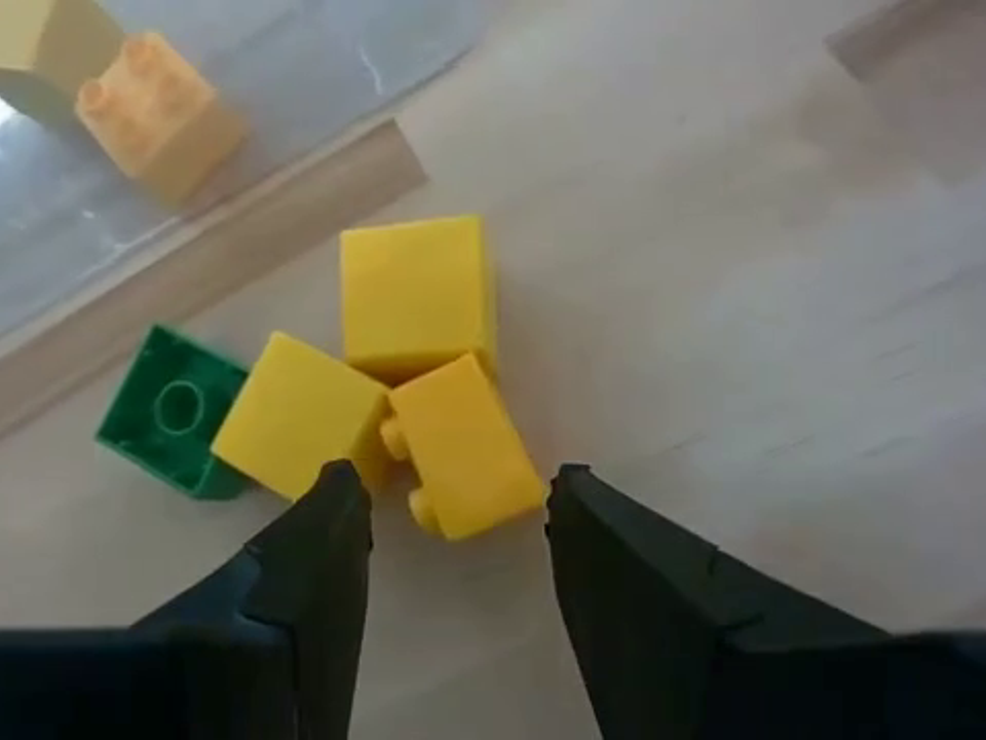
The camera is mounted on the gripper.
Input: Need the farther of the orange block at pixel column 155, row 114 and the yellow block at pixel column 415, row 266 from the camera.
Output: orange block
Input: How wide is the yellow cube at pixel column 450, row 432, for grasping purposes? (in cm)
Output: 2.0
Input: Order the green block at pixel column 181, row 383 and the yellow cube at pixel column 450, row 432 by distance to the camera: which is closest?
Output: yellow cube
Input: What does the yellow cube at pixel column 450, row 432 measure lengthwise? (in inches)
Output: 1.2
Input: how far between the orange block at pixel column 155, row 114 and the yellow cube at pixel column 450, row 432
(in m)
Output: 0.116
